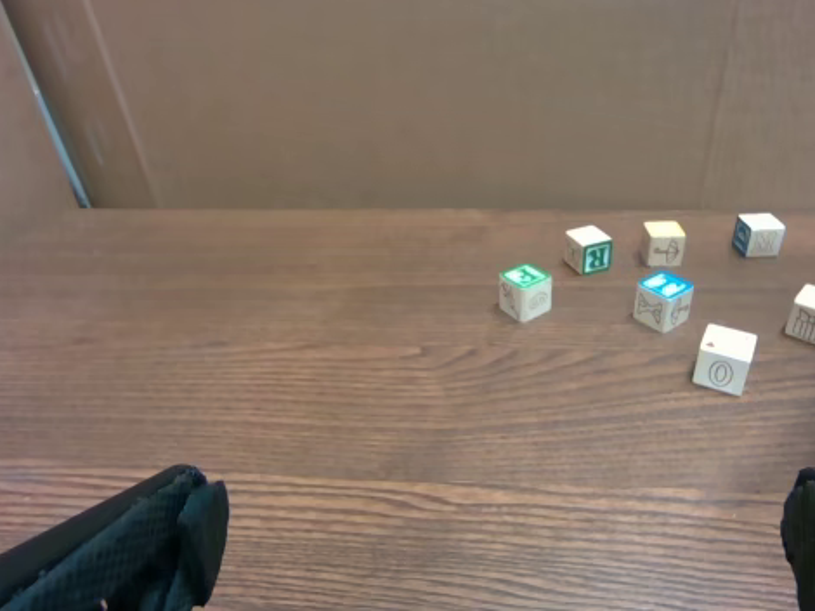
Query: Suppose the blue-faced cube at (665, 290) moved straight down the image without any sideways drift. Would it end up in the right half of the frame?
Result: yes
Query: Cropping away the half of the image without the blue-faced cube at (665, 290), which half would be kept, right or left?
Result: right
